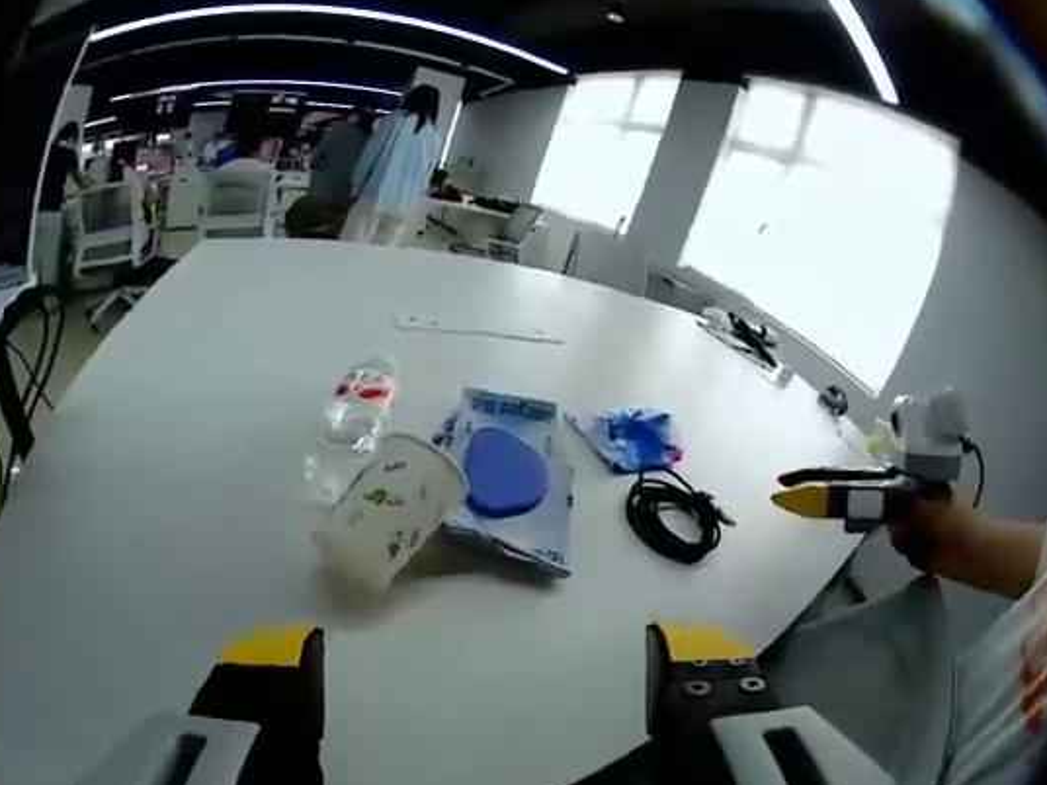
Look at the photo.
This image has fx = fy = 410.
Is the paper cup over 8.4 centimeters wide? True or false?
false
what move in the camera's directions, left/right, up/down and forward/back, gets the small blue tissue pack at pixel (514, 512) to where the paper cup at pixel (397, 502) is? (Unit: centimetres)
7.3 centimeters left, 2.1 centimeters up, 10.1 centimeters back
